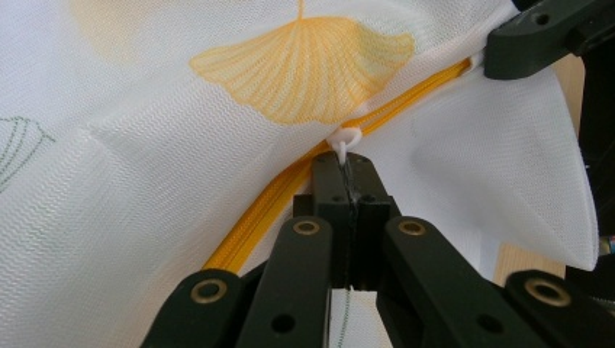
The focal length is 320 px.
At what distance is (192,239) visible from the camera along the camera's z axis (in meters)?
0.089

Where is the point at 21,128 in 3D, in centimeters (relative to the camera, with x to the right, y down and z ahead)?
(-8.4, -1.3, 9.2)

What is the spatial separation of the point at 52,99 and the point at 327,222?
0.307 feet

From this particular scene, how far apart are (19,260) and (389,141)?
11.8 centimetres

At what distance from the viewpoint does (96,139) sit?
0.235 ft

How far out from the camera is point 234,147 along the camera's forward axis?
85 mm

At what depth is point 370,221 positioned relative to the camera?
0.260ft

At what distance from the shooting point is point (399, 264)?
0.063 meters

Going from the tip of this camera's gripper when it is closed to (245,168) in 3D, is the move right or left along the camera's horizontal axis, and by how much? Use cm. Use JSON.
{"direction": "left", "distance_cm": 2.7}

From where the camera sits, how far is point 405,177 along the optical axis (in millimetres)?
137

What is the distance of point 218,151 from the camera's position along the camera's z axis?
0.084 m

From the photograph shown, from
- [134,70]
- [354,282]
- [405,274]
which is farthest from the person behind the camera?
[134,70]

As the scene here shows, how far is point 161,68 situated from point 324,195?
0.076 m

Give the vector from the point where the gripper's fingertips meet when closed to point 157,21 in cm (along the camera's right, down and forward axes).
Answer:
(-6.6, -5.9, 0.5)

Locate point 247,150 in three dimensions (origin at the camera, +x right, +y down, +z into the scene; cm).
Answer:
(-1.7, -0.7, 8.7)

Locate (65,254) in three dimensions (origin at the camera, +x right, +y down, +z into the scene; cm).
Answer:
(-5.4, 1.8, 7.0)

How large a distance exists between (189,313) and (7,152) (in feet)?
0.262

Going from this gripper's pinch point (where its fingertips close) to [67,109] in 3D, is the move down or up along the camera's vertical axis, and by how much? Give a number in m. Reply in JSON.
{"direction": "up", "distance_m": 0.022}

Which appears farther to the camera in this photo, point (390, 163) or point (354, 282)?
point (390, 163)

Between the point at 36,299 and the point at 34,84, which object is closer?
the point at 36,299

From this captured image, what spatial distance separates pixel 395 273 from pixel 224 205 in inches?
1.96

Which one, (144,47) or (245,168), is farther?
(144,47)

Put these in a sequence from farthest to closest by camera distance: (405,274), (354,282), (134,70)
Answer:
1. (134,70)
2. (354,282)
3. (405,274)

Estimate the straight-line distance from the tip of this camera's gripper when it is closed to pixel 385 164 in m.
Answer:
0.031

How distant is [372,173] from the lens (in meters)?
0.093

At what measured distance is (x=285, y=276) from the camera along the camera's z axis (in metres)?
0.059

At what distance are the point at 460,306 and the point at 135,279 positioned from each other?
0.250 feet
